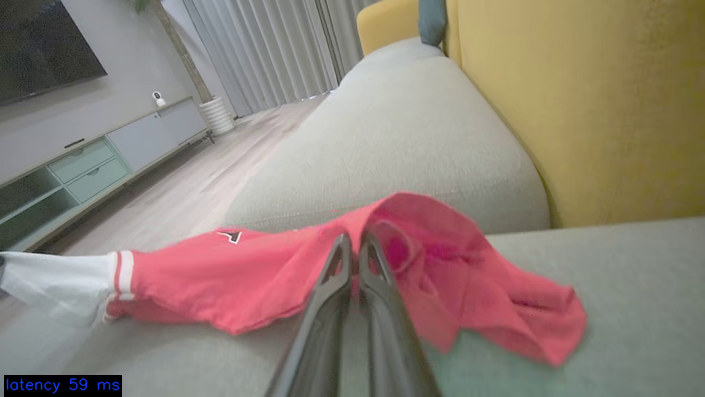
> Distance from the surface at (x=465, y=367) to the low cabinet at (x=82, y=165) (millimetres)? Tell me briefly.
Straight line: 2493 mm.
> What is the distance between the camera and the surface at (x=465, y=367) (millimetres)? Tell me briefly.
Its depth is about 146 mm.
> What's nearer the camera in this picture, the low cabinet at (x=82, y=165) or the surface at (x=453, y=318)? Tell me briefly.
It's the surface at (x=453, y=318).
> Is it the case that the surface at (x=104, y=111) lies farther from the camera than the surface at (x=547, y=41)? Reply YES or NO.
YES
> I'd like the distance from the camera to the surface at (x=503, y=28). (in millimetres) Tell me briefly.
520 mm.
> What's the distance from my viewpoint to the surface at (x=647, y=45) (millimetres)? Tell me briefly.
Estimated at 208 mm.
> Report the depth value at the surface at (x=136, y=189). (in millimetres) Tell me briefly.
The camera is 2279 mm from the surface at (x=136, y=189).
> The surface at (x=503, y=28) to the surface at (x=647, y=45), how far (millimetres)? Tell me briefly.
approx 391 mm
